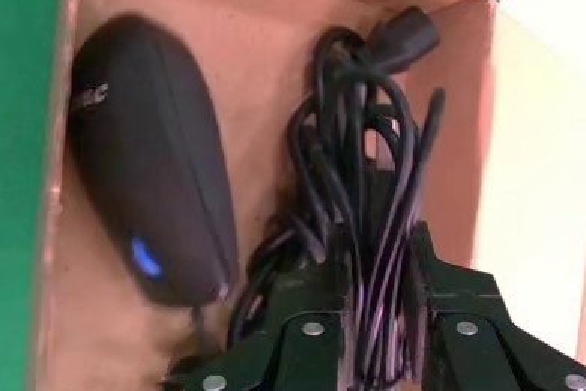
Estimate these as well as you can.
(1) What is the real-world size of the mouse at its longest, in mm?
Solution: 110
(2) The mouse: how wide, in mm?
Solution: 53
